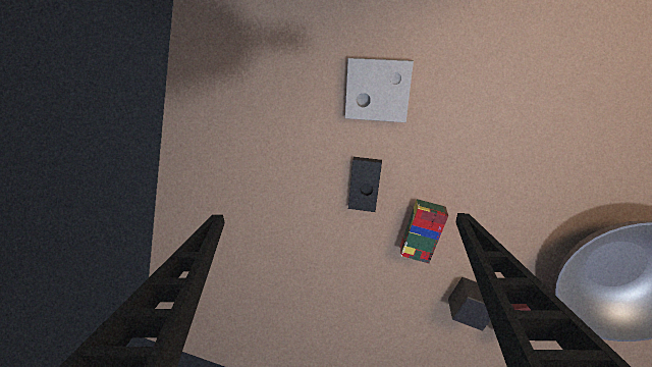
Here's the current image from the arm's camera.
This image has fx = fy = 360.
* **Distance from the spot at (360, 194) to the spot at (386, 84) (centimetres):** 15
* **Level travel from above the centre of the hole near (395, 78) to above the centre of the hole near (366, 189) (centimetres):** 15
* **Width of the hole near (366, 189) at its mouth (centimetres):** 2
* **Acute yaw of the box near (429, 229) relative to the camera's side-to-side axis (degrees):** 78
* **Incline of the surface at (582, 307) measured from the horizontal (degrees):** 46
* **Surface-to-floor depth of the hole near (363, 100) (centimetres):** 1
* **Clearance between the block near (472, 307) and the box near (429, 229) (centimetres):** 6
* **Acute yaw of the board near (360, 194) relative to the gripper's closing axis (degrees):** 85
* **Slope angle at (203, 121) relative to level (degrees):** 0
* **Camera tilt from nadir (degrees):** 25
